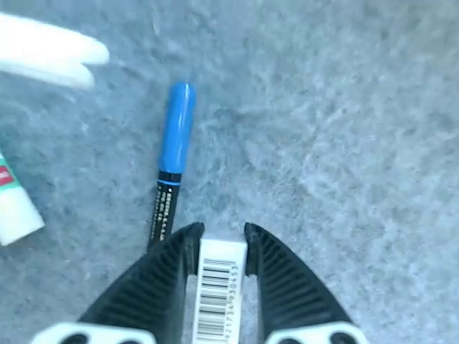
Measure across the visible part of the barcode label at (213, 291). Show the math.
Physical span ≈ 1.6 cm
Endpoints: (197, 290), (241, 294)
Span in the image = √((241 - 197)² + (294 - 290)²) = 44 px
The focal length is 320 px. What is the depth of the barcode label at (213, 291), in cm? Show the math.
Distance from the camera = focal length · physical span / span in the image = 320 · 1.6 / 44 = 11.6 cm
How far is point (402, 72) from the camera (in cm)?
15.9
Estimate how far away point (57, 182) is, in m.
0.16
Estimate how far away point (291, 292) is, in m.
0.09
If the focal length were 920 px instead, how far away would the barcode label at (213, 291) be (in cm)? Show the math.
Distance from the camera = focal length · physical span / span in the image = 920 · 1.6 / 44 = 33.5 cm
